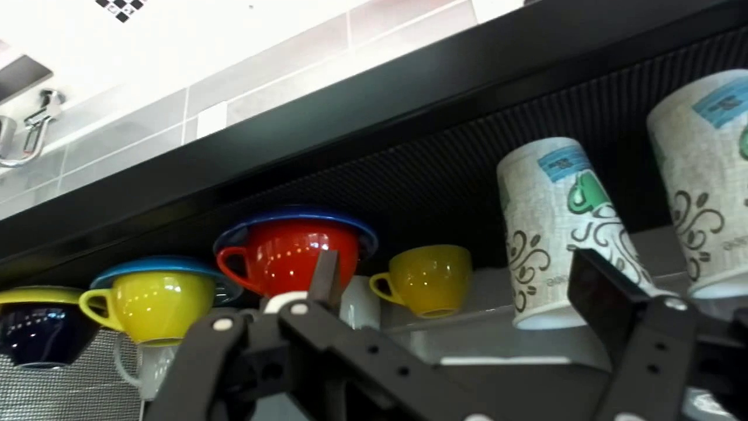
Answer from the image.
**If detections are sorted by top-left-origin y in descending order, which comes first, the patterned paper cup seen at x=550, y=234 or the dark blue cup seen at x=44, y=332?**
The dark blue cup

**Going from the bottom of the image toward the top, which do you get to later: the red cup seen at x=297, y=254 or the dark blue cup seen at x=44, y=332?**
The red cup

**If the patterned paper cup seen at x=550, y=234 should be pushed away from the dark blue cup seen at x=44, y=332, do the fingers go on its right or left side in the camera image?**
Left

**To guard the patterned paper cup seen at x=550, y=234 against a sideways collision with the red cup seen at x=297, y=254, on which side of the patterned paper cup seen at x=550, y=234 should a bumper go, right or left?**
Left

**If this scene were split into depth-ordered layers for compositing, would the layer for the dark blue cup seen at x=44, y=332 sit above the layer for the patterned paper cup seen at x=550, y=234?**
No

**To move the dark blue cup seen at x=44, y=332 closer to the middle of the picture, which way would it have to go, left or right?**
Right

